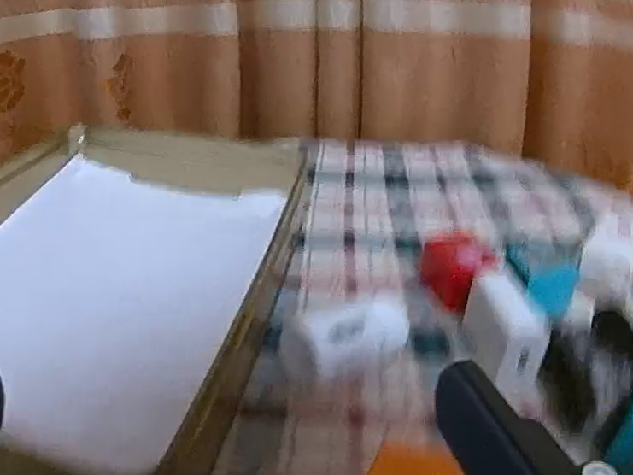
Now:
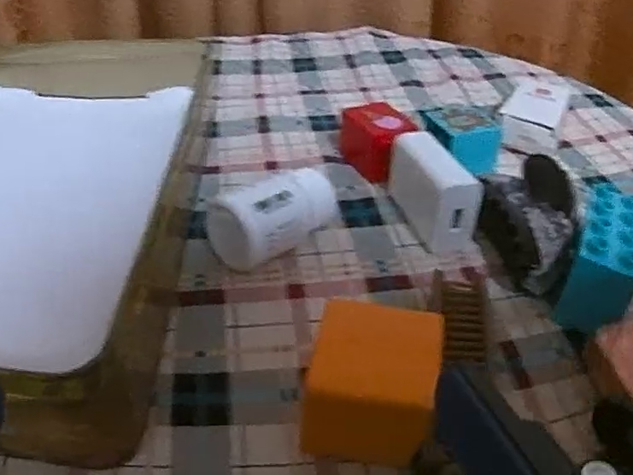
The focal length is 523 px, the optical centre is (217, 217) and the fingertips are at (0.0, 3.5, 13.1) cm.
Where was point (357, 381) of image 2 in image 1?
out of view
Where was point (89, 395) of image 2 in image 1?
out of view
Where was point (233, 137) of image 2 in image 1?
[319, 251]
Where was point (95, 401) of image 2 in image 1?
out of view
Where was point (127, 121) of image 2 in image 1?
[217, 222]
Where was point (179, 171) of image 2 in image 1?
[262, 281]
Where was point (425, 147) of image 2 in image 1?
[503, 287]
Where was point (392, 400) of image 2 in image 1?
out of view
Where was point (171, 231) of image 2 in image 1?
[245, 343]
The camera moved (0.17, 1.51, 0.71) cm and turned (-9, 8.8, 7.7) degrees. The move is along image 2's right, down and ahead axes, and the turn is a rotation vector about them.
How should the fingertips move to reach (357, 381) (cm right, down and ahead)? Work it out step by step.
Match in image 1: out of view, so can't triangulate
Depth ~ 14.0 cm
Right of the camera ~ 4.0 cm
Down from the camera ~ 4.7 cm
Offset = (right, down, depth) - fingertips = (4.0, 4.7, 14.0) - (0.0, 3.5, 13.1) = (4.0, 1.2, 0.9) cm
Is that point where the fingertips would close? maybe
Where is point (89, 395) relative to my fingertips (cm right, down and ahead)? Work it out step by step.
Match in image 1: out of view, so can't triangulate
Depth ~ 13.1 cm
Right of the camera ~ -3.4 cm
Down from the camera ~ 4.7 cm
Offset = (right, down, depth) - fingertips = (-3.4, 4.7, 13.1) - (0.0, 3.5, 13.1) = (-3.4, 1.2, 0.0) cm
Is that point where the fingertips would close? maybe
